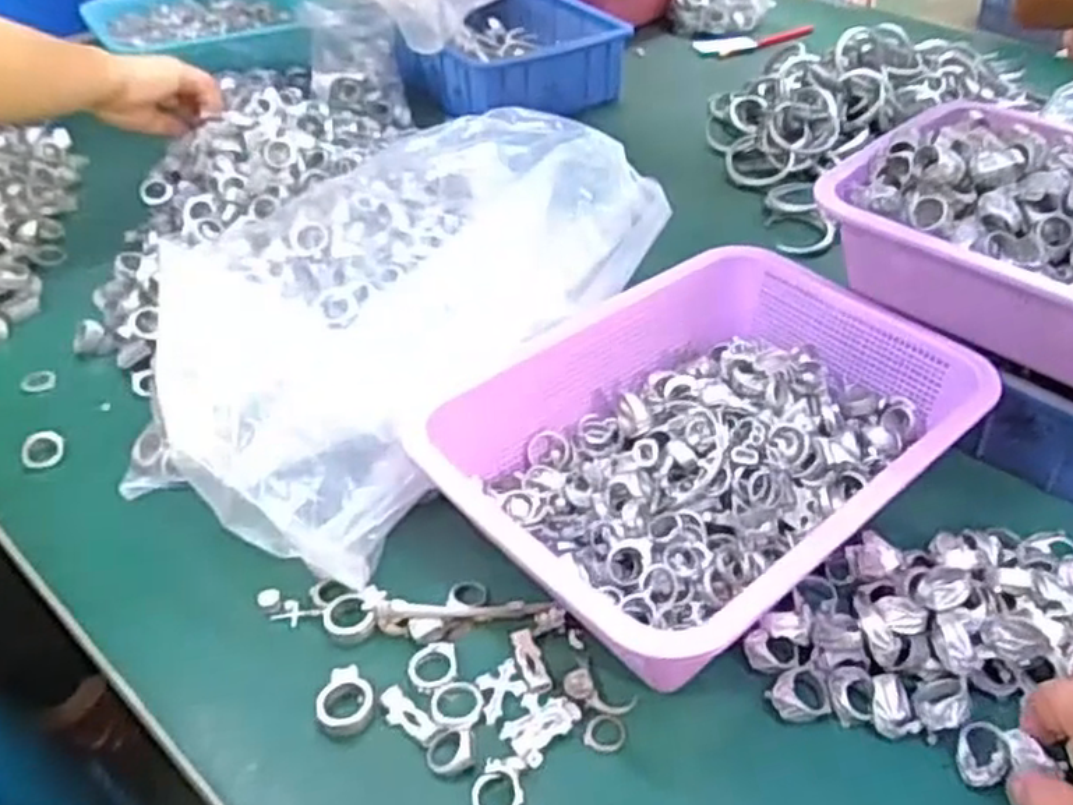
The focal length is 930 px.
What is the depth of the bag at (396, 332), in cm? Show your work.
Opposite edges: (569, 118), (222, 526)
Physical size ≈ 35.3 cm
Size in the image = √((569 − 222)² + (526 − 118)²) = 536 px
Distance = focal length × physical size / size in the image = 930 × 35.3 / 536 = 61.2 cm
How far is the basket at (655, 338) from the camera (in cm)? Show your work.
Opposite edges: (531, 581), (853, 292)
Physical size ≈ 25.7 cm
Size in the image = √((853 − 531)² + (581 − 292)²) = 433 px
Distance = focal length × physical size / size in the image = 930 × 25.7 / 433 = 55.2 cm
